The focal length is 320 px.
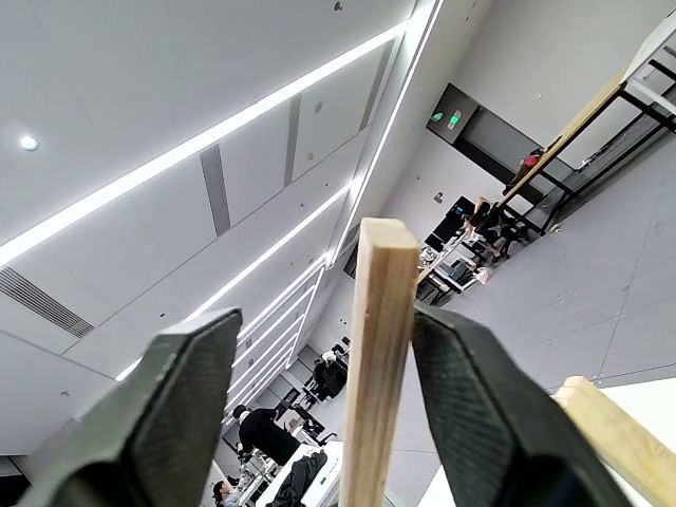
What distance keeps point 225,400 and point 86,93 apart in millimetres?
1940

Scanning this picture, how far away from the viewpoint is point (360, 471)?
114 millimetres

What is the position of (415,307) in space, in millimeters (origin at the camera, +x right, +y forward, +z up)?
(25, 96, -8)

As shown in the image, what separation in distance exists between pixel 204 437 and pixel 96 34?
6.236 feet

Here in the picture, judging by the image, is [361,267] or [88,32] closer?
[361,267]

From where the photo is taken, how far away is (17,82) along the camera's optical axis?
1.228 metres

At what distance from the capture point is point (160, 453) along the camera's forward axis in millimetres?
60

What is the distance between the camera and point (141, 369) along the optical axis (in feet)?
0.215

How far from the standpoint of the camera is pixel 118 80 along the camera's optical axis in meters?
1.500

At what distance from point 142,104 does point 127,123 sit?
0.124 meters

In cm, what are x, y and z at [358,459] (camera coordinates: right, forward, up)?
(0.9, 10.9, -6.0)

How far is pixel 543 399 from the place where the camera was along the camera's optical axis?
2.40 inches

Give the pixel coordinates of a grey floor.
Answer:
(622,318)

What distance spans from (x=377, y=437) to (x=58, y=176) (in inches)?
82.52

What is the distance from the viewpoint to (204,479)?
7.7 centimetres

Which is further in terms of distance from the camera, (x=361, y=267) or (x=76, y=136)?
(x=76, y=136)

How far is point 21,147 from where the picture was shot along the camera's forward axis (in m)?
1.388
